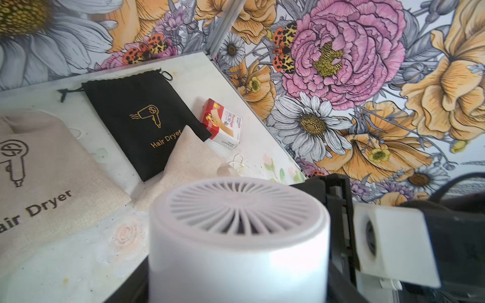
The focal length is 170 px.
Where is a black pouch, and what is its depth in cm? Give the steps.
Location: (145, 115)
Opposite edges: (111, 134), (175, 91)
Apparent size = sqrt((175 - 111)**2 + (134 - 91)**2) = 77 px
Actual size ~ 19.7 cm
Depth = focal length * actual size / apparent size = 170 * 19.7 / 77 = 43.5 cm
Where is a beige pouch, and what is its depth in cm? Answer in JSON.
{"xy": [58, 194], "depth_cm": 24.7}
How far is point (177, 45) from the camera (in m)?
0.604
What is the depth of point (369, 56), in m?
0.524
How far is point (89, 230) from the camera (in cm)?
29.6
